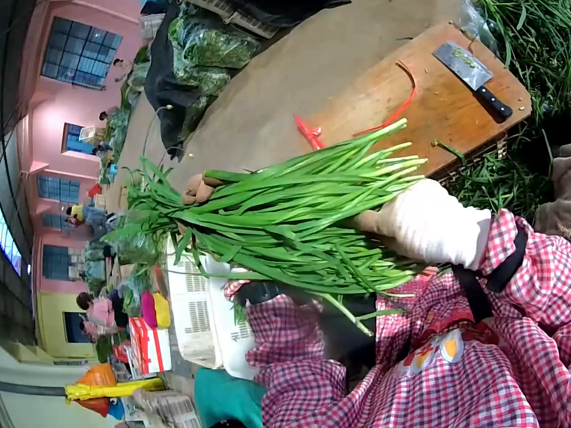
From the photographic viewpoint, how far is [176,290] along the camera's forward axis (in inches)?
49.91

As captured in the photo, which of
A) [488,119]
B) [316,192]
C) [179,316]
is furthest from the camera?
[179,316]

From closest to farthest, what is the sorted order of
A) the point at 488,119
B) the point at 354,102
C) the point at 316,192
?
the point at 316,192
the point at 488,119
the point at 354,102

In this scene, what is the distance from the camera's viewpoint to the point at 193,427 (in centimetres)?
166.9

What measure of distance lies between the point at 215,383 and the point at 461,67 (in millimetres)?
1318

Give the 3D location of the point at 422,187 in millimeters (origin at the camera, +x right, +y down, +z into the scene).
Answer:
(144, -29, 260)

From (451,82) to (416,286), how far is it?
477 mm

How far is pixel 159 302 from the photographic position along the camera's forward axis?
6.929 ft

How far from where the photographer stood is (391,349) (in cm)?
41.4

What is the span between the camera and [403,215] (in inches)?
9.68

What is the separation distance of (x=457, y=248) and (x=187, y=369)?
2405 mm

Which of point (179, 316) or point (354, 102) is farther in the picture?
point (179, 316)

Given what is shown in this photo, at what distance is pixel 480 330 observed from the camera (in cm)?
26.3

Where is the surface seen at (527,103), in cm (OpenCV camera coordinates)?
(50.3, -24.0, 36.5)

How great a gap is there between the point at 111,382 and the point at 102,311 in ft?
2.368

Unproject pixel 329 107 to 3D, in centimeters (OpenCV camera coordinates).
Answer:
(12.6, -31.9, 76.0)

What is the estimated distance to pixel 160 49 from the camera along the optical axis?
1.654 metres

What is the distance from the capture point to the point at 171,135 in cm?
213.1

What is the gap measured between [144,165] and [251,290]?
0.819ft

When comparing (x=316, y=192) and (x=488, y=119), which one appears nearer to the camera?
(x=316, y=192)

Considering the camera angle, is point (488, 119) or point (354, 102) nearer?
point (488, 119)

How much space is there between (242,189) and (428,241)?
0.210 meters

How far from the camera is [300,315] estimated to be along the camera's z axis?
34.5 cm
